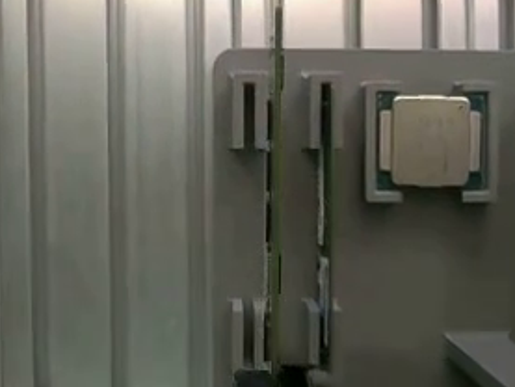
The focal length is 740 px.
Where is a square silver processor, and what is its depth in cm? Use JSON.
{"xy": [430, 134], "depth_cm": 35.1}
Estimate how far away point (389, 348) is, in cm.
36.4
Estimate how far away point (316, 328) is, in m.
0.345
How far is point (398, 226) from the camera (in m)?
0.364
